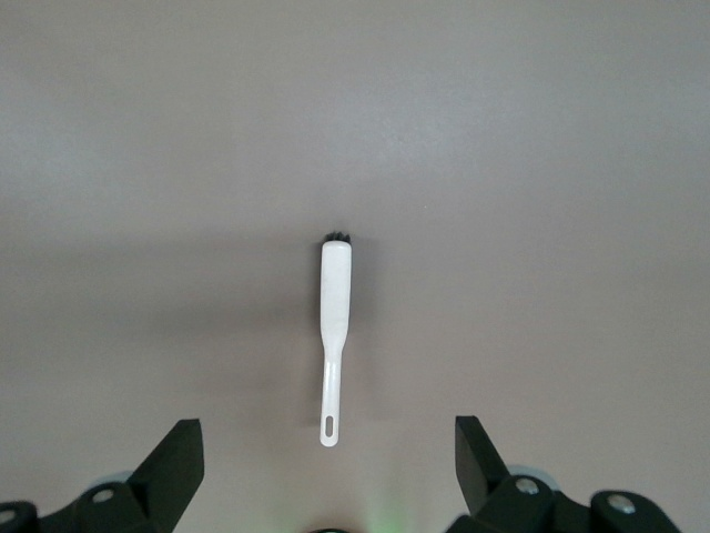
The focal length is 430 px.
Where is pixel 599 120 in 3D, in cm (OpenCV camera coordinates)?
(32.9, -20.1, 57.9)

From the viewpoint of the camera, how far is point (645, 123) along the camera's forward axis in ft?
1.91

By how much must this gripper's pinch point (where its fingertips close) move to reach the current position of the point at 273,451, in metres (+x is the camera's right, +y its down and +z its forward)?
(-0.121, 0.227, 0.506)

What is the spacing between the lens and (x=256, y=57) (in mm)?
550

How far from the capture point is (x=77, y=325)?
61.7 centimetres

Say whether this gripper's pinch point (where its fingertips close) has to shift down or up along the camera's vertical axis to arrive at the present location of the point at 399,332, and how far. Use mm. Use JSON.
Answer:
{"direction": "down", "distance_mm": 35}

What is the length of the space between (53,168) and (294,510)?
62.2 centimetres

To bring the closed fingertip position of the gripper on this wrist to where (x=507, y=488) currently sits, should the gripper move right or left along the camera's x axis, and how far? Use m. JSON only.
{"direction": "right", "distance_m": 0.047}

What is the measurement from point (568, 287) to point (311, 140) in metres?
0.42

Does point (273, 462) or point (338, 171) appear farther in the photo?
point (273, 462)

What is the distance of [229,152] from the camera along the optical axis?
1.883 ft

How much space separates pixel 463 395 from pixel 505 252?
22.8 cm

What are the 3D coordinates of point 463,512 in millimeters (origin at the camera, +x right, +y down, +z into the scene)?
(174, 402, 702)

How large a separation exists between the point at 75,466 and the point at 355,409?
0.45 meters

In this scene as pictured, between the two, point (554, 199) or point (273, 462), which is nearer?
point (554, 199)

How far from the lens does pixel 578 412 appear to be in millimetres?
671

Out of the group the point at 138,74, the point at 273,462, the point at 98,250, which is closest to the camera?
the point at 138,74

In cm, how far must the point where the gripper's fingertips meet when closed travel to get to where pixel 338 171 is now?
46.1

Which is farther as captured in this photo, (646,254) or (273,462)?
(273,462)

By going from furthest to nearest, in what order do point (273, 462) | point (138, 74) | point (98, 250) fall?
point (273, 462) > point (98, 250) > point (138, 74)

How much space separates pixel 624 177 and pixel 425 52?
1.068 ft

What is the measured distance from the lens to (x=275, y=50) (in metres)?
0.55

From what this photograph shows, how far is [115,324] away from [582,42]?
75.1 centimetres

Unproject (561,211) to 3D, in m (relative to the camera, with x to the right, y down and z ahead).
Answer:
(0.288, -0.080, 0.604)

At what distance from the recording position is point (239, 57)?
0.55 meters

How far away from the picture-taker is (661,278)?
62.9 centimetres

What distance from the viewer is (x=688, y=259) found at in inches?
24.55
